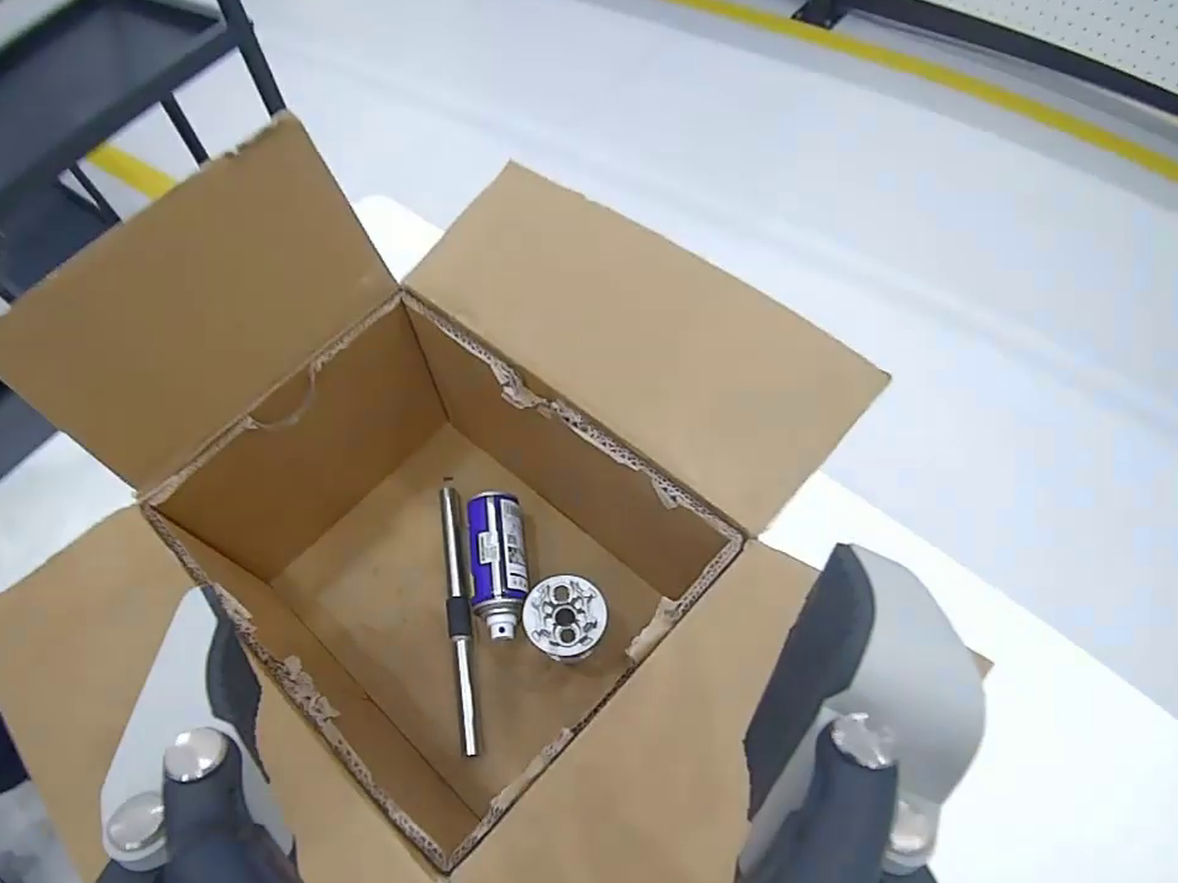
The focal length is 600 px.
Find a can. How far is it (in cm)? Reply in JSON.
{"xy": [497, 552], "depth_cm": 45.1}
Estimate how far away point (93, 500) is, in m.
0.566
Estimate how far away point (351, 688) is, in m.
0.427
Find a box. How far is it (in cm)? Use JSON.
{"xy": [283, 403], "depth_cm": 41.0}
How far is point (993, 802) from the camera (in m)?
0.393
